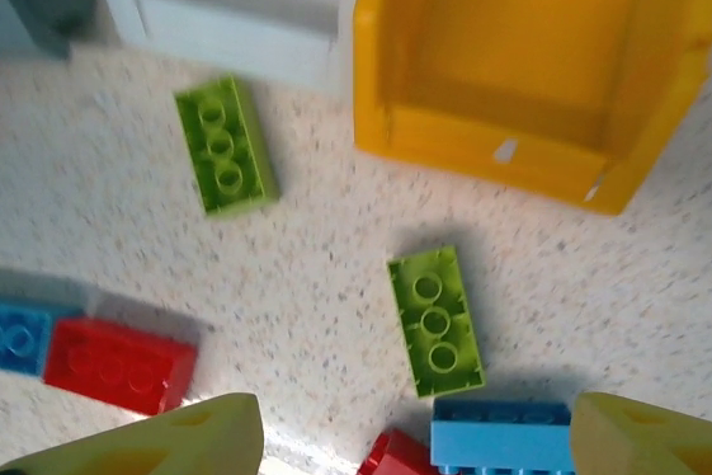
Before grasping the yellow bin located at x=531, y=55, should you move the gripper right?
yes

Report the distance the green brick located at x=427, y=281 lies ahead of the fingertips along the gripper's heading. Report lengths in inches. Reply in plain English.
Depth-wise, along the approach, the green brick located at x=427, y=281 lies in front of the fingers by 4.9 inches.

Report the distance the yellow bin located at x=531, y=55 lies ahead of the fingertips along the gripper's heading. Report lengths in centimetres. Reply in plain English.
Looking down the gripper's axis, the fingertips are behind the yellow bin located at x=531, y=55 by 19.0 centimetres.

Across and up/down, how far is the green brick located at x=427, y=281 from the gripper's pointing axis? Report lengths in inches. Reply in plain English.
Aligning the claw with the green brick located at x=427, y=281 in gripper coordinates takes 0.3 inches right and 1.9 inches down.

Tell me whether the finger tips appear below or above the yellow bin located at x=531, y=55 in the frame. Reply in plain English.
The finger tips appear below the yellow bin located at x=531, y=55 in the frame.

